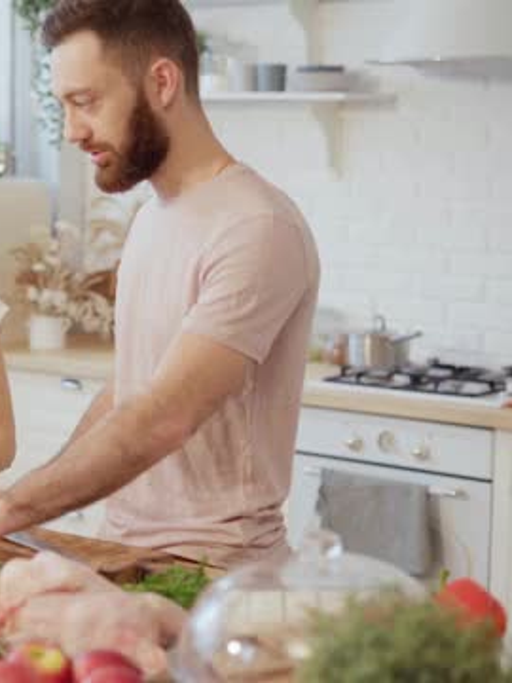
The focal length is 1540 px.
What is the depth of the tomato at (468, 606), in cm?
160.9
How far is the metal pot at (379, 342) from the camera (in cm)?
431.6
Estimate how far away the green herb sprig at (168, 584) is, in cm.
190.0
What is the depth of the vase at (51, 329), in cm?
472.7
